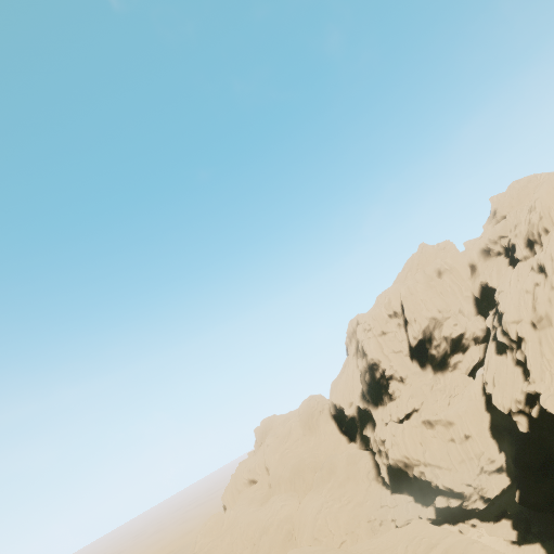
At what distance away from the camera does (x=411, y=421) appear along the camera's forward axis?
185ft

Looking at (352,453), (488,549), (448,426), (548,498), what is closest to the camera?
(488,549)

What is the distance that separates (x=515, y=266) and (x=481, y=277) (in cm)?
706

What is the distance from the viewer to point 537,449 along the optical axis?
1692 inches

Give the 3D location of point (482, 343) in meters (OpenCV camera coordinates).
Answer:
(41.05, 13.42, 65.61)

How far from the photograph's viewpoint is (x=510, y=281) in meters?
54.2

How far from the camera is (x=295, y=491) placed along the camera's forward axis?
239 ft

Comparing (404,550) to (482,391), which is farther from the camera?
(482,391)

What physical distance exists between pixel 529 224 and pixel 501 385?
25813 mm

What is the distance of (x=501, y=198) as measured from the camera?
244ft

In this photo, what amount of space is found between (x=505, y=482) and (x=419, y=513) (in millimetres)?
16606

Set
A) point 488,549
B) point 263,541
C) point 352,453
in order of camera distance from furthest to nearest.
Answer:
1. point 352,453
2. point 263,541
3. point 488,549

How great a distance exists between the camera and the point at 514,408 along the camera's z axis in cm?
4398

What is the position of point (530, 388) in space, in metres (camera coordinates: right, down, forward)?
(32.23, 14.30, 41.04)

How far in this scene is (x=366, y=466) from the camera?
221 ft

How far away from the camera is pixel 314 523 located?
198ft

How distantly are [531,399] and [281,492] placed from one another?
56271mm

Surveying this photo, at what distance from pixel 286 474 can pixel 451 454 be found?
38.8 metres

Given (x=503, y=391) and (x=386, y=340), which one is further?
(x=386, y=340)

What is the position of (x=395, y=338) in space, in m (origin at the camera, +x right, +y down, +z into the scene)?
(22.40, 11.93, 63.13)

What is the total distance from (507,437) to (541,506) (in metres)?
9.21

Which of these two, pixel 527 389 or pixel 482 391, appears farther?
pixel 482 391

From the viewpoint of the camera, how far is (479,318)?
65408 mm
